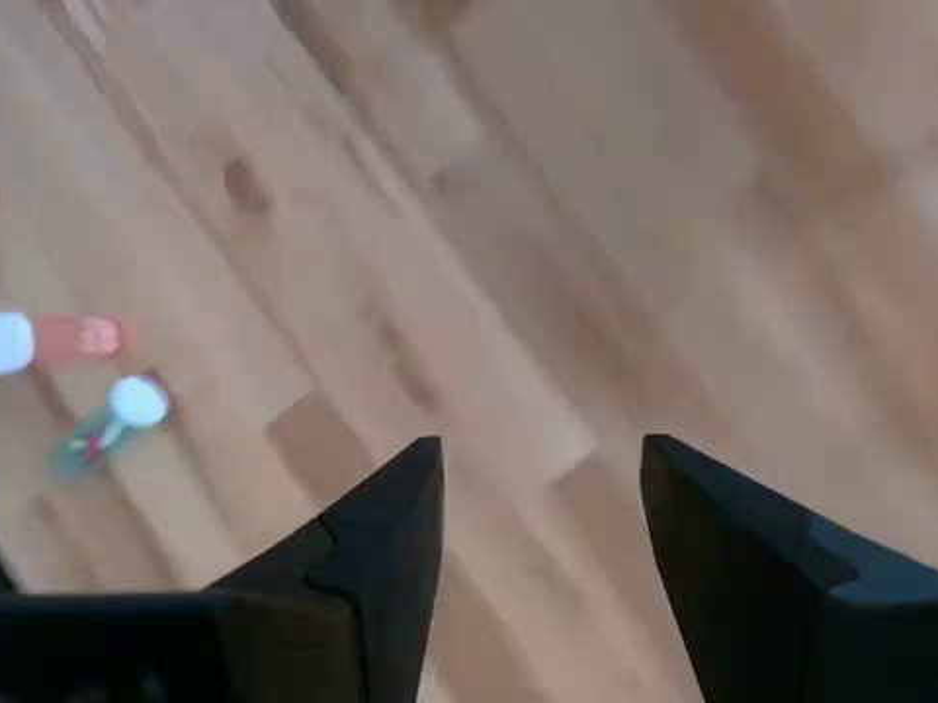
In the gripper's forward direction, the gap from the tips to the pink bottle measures 16 cm.
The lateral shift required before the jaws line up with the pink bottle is 22 cm to the left.
